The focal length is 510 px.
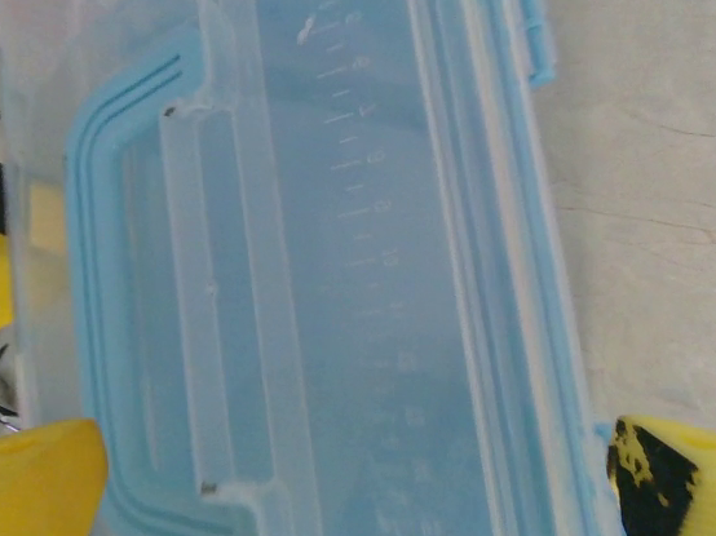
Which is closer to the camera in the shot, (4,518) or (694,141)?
(4,518)

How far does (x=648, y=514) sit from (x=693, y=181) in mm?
148

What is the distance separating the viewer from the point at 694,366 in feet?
0.613

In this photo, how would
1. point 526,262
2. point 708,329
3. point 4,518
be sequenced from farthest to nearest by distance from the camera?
1. point 708,329
2. point 526,262
3. point 4,518

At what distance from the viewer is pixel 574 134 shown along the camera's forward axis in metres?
0.203

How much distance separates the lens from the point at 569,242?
203mm

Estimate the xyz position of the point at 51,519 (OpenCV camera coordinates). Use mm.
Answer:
(-48, 39, 79)

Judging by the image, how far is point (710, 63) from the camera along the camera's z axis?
0.611ft

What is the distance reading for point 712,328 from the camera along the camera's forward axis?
185mm

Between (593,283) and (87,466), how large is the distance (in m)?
0.181

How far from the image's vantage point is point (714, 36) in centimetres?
18.6

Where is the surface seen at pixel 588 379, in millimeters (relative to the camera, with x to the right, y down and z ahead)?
(90, 43, 199)

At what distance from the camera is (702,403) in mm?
186

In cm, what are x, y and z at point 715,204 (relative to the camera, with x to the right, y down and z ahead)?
(13.0, -2.3, 18.5)

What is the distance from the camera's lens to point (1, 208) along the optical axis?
0.268 meters

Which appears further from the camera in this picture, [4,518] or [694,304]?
[694,304]

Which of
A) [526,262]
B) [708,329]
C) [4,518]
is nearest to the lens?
[4,518]

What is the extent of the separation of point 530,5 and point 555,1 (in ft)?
0.253

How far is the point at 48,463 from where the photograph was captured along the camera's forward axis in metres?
0.078

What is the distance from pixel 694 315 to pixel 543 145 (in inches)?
3.34

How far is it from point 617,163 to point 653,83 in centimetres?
3.3

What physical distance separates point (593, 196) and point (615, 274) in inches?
1.23

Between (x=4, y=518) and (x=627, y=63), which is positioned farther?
(x=627, y=63)
